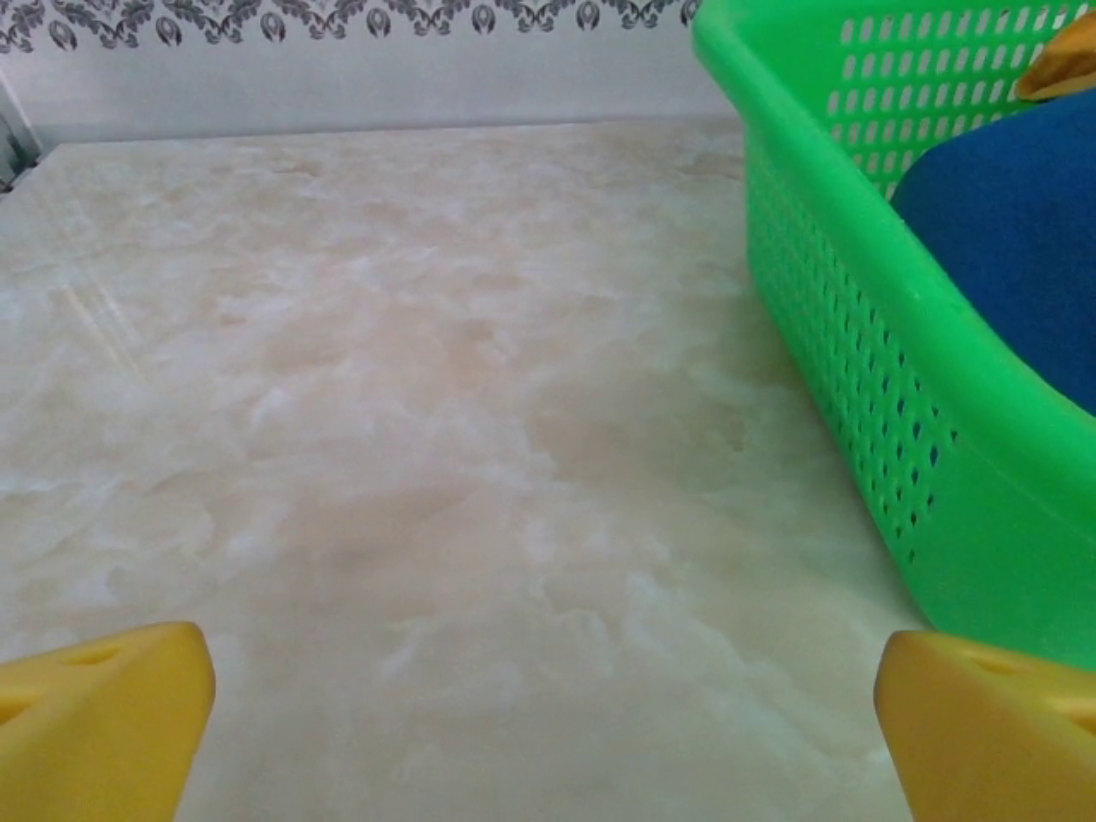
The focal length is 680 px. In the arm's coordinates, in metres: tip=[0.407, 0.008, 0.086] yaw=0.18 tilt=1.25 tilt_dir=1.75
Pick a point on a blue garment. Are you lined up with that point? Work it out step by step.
Blue garment: pixel (1011, 240)
Where the gripper would land if it went straight down: (539, 815)
Error right in the image: about 0.117 m
Error up in the image: about 0.109 m
Image right, in the arm's axes = (cos(yaw), sin(yaw)) = (cos(0.18), sin(0.18)) = (0.984, 0.179)
Image up, in the arm's axes = (-sin(yaw), cos(yaw)) = (-0.179, 0.984)
Move = error right * image right + error up * image up = 0.117 * (0.984, 0.179) + 0.109 * (-0.179, 0.984) = (0.096, 0.128) m
Goal = tip + move = (0.407, 0.008) + (0.096, 0.128) = (0.503, 0.136) m
Length of the move = sqrt(0.096^2 + 0.128^2) = 0.160 m
Lined up (within 0.02 m)? 0.160 >= 0.02, so no
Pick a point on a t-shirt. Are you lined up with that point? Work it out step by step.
T-shirt: pixel (1066, 60)
Where the gripper would land if it went straight down: (539, 815)
Error right in the image: about 0.190 m
Error up in the image: about 0.225 m
Image right, in the arm's axes = (cos(yaw), sin(yaw)) = (cos(0.18), sin(0.18)) = (0.984, 0.179)
Image up, in the arm's axes = (-sin(yaw), cos(yaw)) = (-0.179, 0.984)
Move = error right * image right + error up * image up = 0.190 * (0.984, 0.179) + 0.225 * (-0.179, 0.984) = (0.147, 0.255) m
Goal = tip + move = (0.407, 0.008) + (0.147, 0.255) = (0.554, 0.263) m
Length of the move = sqrt(0.147^2 + 0.255^2) = 0.294 m
Lined up (within 0.02 m)? 0.294 >= 0.02, so no
